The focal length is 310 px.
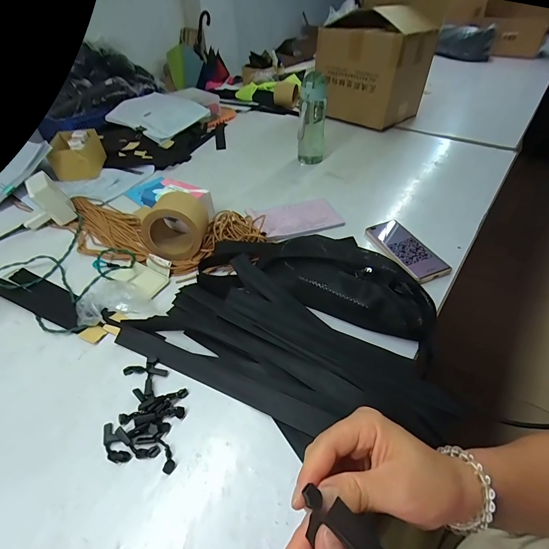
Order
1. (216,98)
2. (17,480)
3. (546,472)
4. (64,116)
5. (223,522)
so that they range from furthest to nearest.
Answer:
(64,116), (216,98), (17,480), (223,522), (546,472)

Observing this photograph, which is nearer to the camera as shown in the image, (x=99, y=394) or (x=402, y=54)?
(x=99, y=394)

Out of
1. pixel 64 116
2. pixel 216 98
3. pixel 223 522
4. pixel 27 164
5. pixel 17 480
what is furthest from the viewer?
pixel 64 116

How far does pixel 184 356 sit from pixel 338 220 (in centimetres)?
42.0

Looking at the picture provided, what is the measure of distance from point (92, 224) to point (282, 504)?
24.89 inches

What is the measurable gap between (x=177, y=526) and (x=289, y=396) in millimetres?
172

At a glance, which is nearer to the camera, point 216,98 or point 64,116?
point 216,98

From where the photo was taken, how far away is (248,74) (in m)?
1.33

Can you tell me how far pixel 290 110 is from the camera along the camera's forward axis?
117.9 cm

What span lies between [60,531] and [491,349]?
6.710 feet

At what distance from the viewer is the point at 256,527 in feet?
1.01

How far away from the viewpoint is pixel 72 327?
18.90 inches

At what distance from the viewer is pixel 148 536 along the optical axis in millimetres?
306

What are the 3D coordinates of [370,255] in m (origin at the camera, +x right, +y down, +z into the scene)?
(0.166, -0.033, 0.533)

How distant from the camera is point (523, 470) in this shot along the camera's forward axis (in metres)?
0.25

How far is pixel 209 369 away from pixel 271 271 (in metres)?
0.18

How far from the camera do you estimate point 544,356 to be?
1.67m

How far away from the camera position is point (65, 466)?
354 mm

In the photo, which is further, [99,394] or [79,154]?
[79,154]

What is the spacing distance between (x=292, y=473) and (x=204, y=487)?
0.315 ft

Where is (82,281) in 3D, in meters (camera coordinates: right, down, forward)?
(-0.345, 0.013, 0.555)

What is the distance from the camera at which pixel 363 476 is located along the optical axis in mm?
209

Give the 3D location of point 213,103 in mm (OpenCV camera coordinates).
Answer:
(-206, -574, 1039)
